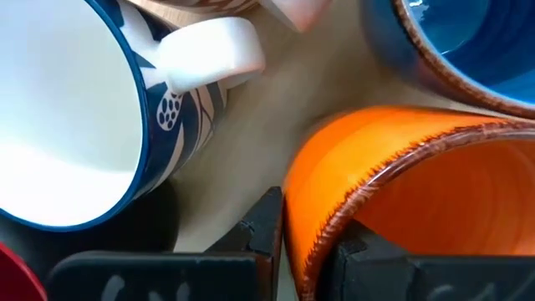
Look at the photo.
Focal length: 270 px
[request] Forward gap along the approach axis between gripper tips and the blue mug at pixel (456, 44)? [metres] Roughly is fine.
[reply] 0.06 m
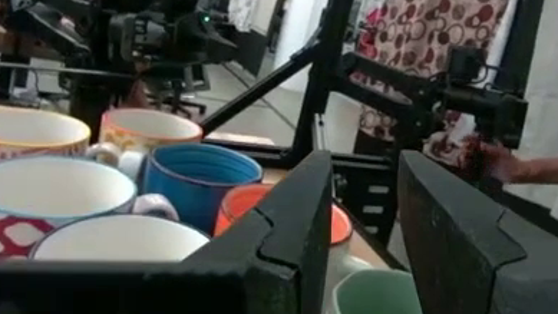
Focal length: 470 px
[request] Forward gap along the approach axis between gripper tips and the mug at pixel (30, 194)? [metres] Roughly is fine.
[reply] 0.12 m
